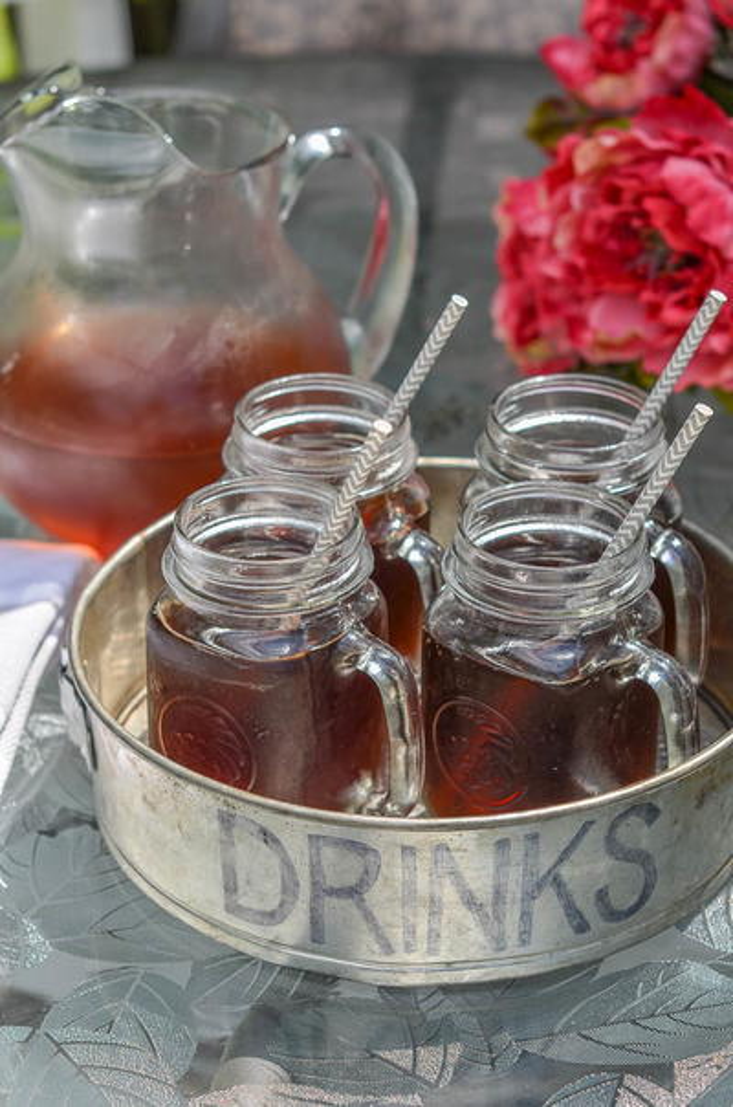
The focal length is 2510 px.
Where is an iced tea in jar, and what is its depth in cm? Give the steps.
Pixel: (545, 658)
Edge pixels: (541, 805), (548, 482)
Size in the image = sqrt((548 - 541)^2 + (805 - 482)^2) = 323 px
Real size ≈ 11.0 cm
Depth = focal length * real size / size in the image = 2510 * 11.0 / 323 = 85.5 cm
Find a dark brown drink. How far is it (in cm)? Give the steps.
Pixel: (262, 710)
Edge pixels: (149, 662), (382, 759)
Size in the image = sqrt((382 - 149)^2 + (759 - 662)^2) = 252 px
Real size ≈ 8.7 cm
Depth = focal length * real size / size in the image = 2510 * 8.7 / 252 = 86.7 cm
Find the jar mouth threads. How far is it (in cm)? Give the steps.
Pixel: (262, 547)
Edge pixels: (169, 545), (371, 552)
Size in the image = sqrt((371 - 169)^2 + (552 - 545)^2) = 202 px
Real size ≈ 7.1 cm
Depth = focal length * real size / size in the image = 2510 * 7.1 / 202 = 88.2 cm
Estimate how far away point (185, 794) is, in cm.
84.1
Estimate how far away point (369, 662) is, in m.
0.848
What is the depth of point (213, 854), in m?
0.848
